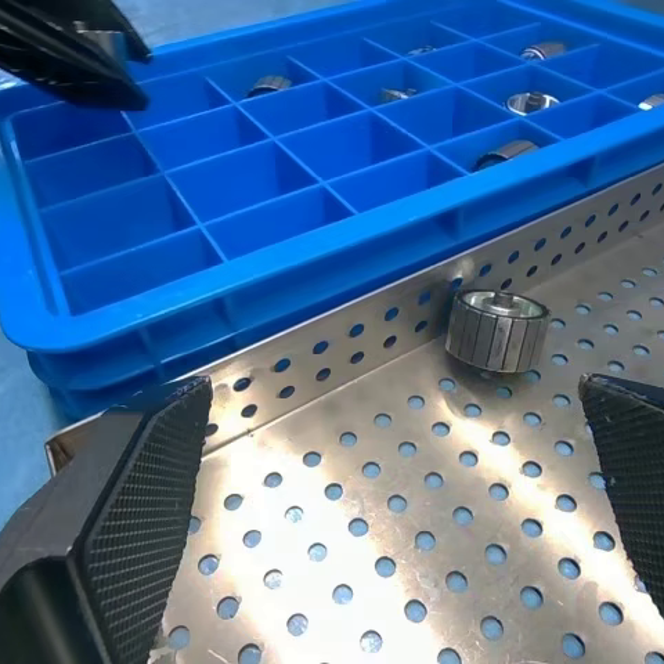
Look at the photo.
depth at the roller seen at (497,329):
20.0 centimetres.
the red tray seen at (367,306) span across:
Not visible.
